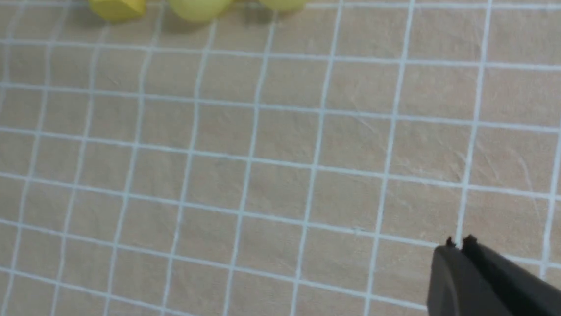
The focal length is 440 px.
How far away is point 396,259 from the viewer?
284 mm

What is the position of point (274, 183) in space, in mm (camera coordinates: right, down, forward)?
(-5, 18, 315)

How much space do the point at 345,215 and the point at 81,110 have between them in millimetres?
246

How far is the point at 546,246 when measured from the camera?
0.258 m

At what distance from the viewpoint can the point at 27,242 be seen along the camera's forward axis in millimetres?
382

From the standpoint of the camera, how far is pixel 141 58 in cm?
36.6

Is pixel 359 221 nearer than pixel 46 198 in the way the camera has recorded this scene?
Yes

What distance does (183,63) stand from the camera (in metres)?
0.350

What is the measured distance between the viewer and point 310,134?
0.311 metres

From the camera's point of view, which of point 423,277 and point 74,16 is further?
point 74,16

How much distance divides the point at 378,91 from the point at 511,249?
0.419ft

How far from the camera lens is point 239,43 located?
1.110ft

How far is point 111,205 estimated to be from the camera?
1.177 feet

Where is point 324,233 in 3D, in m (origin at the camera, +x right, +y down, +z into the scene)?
(0.030, 0.052, 0.301)

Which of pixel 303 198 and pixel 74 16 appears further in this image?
pixel 74 16

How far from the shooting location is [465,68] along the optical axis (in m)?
0.286

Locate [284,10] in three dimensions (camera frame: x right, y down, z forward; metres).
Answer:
(0.003, -0.108, 0.329)

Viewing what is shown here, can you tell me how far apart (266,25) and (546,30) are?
184 millimetres

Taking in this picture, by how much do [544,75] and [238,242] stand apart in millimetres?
225

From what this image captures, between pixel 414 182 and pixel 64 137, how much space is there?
29.4 centimetres

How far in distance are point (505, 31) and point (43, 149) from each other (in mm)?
376
